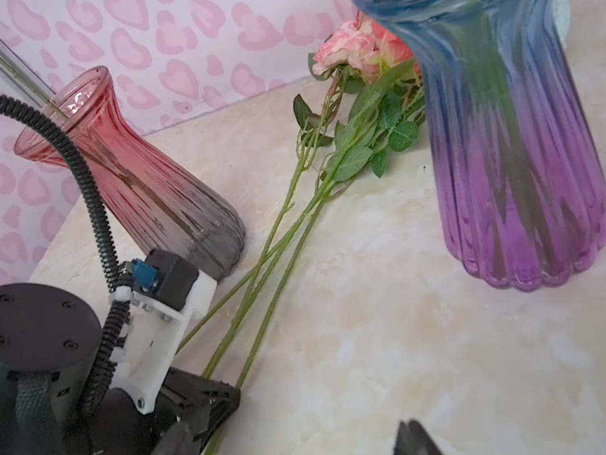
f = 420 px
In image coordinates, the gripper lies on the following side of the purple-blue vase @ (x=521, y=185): left.
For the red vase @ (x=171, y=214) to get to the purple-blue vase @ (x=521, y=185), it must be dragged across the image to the right.
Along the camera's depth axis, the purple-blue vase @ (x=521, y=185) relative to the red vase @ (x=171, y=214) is closer.
